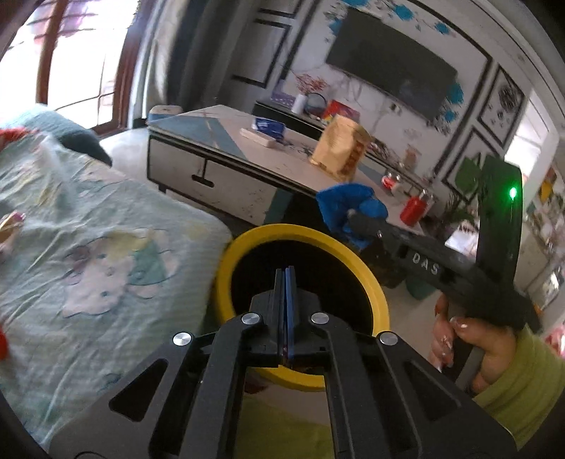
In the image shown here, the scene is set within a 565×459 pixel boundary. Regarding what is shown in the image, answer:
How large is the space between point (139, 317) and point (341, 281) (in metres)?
0.342

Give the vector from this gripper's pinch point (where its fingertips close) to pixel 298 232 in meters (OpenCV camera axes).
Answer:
(0.028, -0.022, 0.250)

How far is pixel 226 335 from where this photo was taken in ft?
0.221

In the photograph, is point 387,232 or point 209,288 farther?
point 209,288

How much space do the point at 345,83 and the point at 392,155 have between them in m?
0.887

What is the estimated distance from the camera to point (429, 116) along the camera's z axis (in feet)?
5.319

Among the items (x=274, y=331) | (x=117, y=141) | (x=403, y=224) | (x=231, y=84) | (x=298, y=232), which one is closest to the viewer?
(x=274, y=331)

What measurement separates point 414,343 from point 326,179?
97.8 centimetres

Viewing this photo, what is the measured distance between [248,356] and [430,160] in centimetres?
254.4

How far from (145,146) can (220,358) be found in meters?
1.866

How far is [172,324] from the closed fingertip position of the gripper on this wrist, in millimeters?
99

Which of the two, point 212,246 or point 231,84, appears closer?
point 212,246

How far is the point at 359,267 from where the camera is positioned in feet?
1.213

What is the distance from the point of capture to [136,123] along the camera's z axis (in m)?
1.501

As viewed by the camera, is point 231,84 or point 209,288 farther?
point 231,84

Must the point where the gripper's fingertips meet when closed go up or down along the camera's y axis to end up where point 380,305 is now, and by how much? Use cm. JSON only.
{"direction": "down", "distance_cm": 9.7}

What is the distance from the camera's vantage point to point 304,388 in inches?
7.25

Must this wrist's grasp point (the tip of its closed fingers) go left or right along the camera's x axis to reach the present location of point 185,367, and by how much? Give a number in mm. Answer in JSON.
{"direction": "left", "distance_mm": 30}

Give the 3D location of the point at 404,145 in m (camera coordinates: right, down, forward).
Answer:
(1.275, -0.841, 1.921)

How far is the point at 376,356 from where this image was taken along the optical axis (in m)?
0.063

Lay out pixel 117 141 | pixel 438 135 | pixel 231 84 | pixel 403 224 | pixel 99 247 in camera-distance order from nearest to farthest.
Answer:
pixel 99 247, pixel 403 224, pixel 117 141, pixel 438 135, pixel 231 84

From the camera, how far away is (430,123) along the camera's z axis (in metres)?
1.683

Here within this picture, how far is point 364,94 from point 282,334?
2321 millimetres

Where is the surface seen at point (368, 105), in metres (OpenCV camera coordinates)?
(0.859, -1.206, 1.830)

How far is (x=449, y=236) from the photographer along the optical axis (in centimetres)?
199.2

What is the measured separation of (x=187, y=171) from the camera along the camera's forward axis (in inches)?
31.30

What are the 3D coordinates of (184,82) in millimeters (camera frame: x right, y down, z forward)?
(-946, -1380, 1607)
